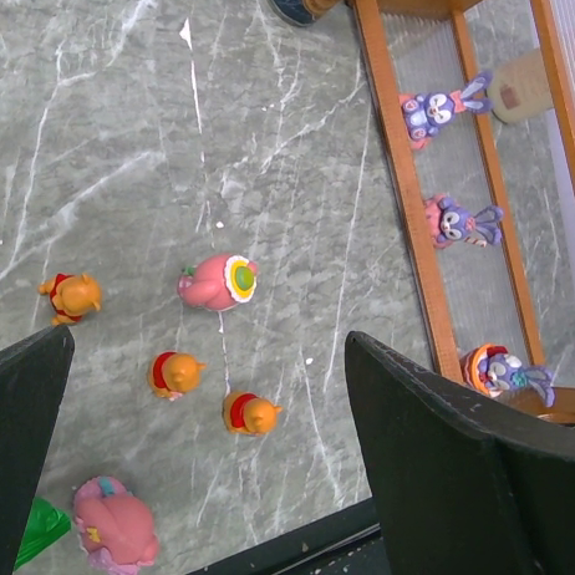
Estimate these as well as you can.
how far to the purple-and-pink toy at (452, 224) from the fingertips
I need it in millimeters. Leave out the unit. 423
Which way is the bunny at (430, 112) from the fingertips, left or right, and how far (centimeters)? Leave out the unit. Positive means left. -21.1
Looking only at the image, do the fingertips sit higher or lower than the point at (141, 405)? Higher
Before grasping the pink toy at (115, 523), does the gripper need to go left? Yes
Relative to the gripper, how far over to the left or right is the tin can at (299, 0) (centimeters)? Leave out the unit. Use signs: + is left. -6.8
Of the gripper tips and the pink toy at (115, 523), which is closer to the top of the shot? The gripper tips
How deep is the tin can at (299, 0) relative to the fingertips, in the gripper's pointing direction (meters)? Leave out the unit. 0.391
